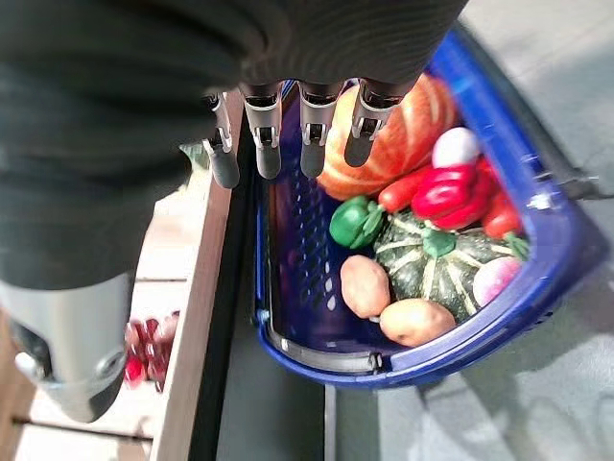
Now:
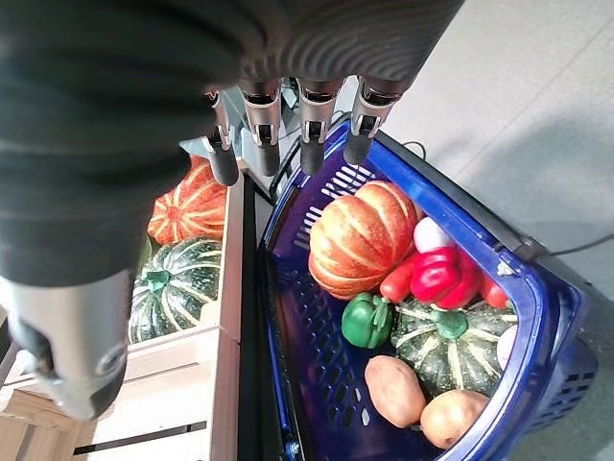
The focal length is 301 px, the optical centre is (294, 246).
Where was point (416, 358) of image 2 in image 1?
[393, 265]
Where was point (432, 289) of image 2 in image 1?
[434, 207]
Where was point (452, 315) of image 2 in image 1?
[442, 235]
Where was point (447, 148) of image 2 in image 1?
[506, 48]
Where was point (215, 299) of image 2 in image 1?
[206, 167]
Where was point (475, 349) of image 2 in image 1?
[453, 269]
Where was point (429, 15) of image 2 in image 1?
on the gripper
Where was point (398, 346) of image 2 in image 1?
[379, 251]
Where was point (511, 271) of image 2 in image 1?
[546, 206]
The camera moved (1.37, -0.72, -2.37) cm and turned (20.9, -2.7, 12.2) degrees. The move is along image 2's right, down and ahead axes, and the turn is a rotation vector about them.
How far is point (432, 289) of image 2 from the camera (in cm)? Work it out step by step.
Match in image 1: (434, 207)
Lens distortion: small
With the camera's turn undone = (434, 207) rotated by (-20.9, 2.7, -12.2) degrees = (452, 286)
Parallax in x = 452 - 432 = 20 px
Pixels from centre = 452 - 294 = 158 px
Depth = (focal length · move right - pixels from centre · move ahead) / parallax = (301 · 1.37 - 158 · (-2.37)) / 20 = (412.37 - (-374.46)) / 20 = 786.83 / 20 = 39.3 cm
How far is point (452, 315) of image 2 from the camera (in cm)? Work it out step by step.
Match in image 1: (442, 235)
Lens distortion: small
With the camera's turn undone = (442, 235) rotated by (-20.9, 2.7, -12.2) degrees = (472, 313)
Parallax in x = 472 - 452 = 20 px
Pixels from centre = 472 - 294 = 178 px
Depth = (focal length · move right - pixels from centre · move ahead) / parallax = (301 · 1.37 - 178 · (-2.37)) / 20 = (412.37 - (-421.86)) / 20 = 834.23 / 20 = 41.7 cm
